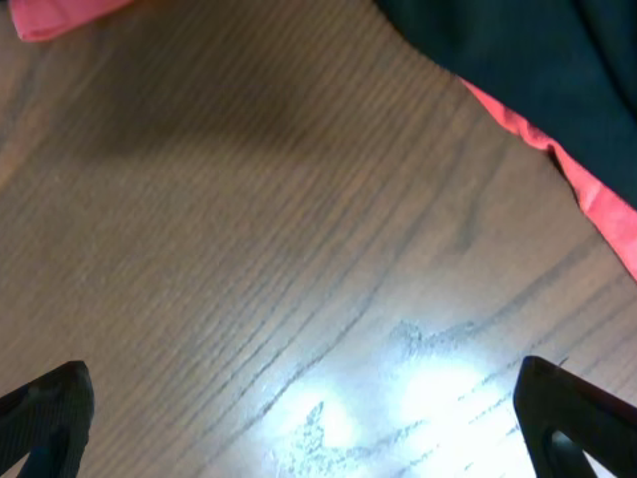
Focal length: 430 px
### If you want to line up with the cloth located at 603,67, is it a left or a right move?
The cloth located at 603,67 lies to the gripper's right.

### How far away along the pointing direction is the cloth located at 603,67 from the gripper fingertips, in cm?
In the pointing direction, the distance still to close between the jaws and the cloth located at 603,67 is 12.3 cm.

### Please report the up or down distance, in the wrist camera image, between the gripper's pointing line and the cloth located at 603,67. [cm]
The TCP, moving up or down in the tool frame to center on the cloth located at 603,67, needs to go 6.2 cm up.

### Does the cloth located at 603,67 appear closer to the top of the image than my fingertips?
Yes.

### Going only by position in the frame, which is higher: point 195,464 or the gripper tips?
In the frame, the gripper tips appear higher than point 195,464.

